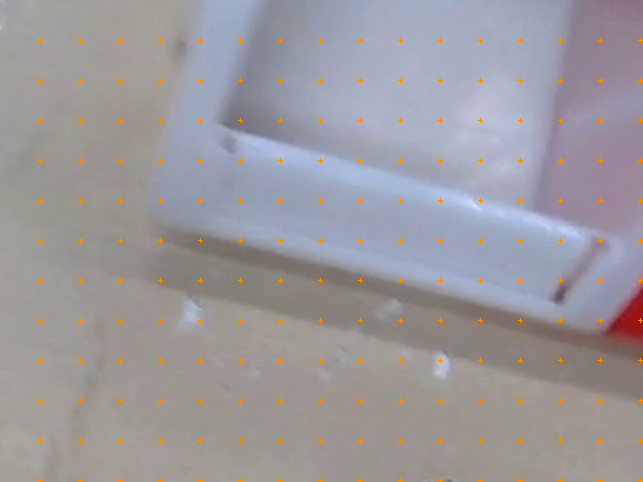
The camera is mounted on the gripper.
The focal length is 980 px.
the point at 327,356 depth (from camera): 26.3 cm
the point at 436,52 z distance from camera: 28.3 cm
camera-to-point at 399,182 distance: 22.9 cm
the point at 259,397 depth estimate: 25.6 cm
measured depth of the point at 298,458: 25.7 cm
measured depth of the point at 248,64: 26.7 cm
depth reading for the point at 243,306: 25.8 cm
